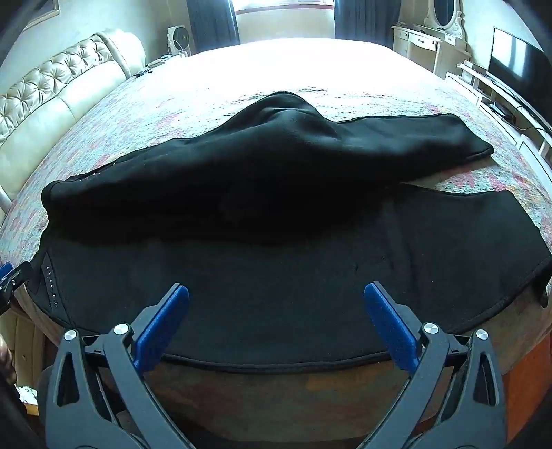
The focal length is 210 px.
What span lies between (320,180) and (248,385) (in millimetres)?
172

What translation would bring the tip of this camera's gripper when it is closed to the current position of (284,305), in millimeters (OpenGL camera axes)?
(4, -24, -20)

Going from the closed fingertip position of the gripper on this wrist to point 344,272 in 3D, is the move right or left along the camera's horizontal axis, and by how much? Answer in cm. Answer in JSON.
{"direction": "right", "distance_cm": 5.3}

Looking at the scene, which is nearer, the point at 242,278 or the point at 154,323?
the point at 154,323

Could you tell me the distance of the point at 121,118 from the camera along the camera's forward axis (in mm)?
439

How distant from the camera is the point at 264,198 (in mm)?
181

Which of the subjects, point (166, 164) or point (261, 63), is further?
point (261, 63)

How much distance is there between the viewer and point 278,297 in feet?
0.504

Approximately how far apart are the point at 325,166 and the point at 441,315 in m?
0.165

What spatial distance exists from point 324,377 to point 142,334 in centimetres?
12.3

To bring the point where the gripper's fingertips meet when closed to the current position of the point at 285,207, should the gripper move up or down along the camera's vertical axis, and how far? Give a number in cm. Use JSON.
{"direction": "up", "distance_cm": 5.2}

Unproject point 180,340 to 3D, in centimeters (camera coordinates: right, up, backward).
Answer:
(-7.5, -9.0, -13.5)

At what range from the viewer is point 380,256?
0.165m

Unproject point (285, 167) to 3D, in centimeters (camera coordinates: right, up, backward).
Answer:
(0.6, 4.5, -16.4)

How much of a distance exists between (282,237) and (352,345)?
106 mm

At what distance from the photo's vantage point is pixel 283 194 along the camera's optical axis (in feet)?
0.597

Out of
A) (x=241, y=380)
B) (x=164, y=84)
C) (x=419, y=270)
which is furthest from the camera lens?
(x=164, y=84)

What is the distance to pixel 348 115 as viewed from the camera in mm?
328

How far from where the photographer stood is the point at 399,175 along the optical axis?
0.200 metres

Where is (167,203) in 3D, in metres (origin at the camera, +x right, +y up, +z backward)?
(-0.109, 0.020, -0.189)

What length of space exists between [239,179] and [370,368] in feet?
0.605

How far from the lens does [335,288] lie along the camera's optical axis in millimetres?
154

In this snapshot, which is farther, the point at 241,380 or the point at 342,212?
the point at 342,212

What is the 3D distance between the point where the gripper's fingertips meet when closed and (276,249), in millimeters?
50

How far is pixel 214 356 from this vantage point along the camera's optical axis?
12.9 centimetres

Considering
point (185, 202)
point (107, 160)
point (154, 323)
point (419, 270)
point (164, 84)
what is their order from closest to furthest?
point (154, 323) < point (419, 270) < point (185, 202) < point (107, 160) < point (164, 84)

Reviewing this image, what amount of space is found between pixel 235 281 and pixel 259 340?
51mm
